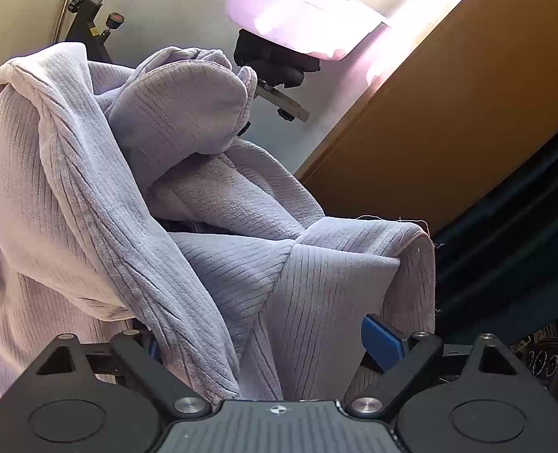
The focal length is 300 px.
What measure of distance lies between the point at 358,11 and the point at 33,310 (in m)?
0.674

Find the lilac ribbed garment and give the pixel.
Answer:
[121,203]

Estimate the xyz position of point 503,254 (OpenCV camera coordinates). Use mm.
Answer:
(425, 45, 457)

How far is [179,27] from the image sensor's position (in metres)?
0.882

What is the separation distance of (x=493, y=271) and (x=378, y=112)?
1.212ft

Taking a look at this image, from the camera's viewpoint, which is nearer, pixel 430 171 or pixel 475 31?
pixel 475 31

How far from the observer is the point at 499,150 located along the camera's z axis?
1.419 ft

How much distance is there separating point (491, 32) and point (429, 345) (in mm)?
502

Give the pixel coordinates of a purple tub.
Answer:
(299,13)

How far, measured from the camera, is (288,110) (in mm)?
709

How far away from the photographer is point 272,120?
0.841 metres

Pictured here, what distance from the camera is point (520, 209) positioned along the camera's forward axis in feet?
1.388

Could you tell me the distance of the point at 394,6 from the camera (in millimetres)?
702

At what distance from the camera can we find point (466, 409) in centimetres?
4.9

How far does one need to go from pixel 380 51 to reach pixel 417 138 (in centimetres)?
32.7

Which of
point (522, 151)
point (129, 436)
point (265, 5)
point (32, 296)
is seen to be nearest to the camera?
point (129, 436)

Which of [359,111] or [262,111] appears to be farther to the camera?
[262,111]

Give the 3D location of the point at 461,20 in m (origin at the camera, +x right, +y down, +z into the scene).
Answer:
(0.272, -0.320, 0.315)

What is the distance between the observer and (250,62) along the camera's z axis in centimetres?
66.2
